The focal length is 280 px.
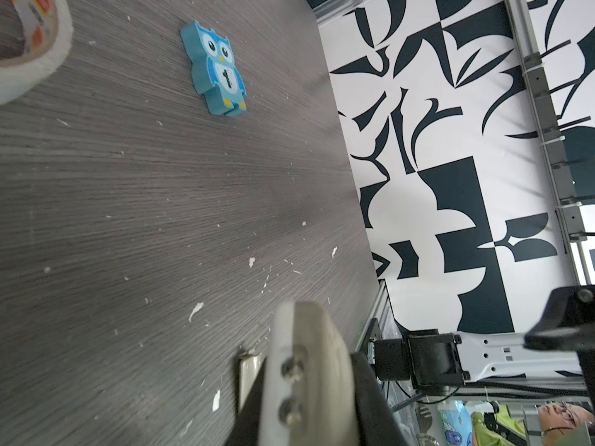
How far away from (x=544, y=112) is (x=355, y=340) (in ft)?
2.00

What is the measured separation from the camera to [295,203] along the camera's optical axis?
0.38 m

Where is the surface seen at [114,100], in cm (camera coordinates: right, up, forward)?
(-11.3, 7.1, 17.5)

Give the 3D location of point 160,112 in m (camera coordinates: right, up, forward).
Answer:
(-0.099, 0.076, 0.204)

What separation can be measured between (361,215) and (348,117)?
0.875 ft

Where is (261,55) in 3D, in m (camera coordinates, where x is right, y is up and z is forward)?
(-0.048, 0.215, 0.375)

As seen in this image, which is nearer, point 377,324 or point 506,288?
point 377,324

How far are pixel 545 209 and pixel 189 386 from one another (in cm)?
78.4

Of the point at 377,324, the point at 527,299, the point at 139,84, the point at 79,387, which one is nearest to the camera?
the point at 79,387

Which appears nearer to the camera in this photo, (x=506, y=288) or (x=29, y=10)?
(x=29, y=10)

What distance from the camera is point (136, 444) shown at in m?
0.15

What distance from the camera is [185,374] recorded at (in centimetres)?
18.4

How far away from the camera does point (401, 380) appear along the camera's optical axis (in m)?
0.47

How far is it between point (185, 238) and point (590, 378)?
0.26 m

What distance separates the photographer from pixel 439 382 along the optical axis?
425 millimetres

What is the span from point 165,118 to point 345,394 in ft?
0.69

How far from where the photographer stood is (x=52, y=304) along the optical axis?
0.433ft

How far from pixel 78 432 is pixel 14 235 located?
0.281ft

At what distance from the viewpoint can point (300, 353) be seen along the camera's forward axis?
0.07m

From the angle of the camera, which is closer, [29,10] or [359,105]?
[29,10]

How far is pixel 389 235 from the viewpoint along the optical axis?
30.27 inches

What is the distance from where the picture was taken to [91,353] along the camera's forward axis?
14.2 cm

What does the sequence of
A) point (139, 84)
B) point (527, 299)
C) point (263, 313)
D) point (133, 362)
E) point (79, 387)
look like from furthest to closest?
point (527, 299)
point (263, 313)
point (139, 84)
point (133, 362)
point (79, 387)
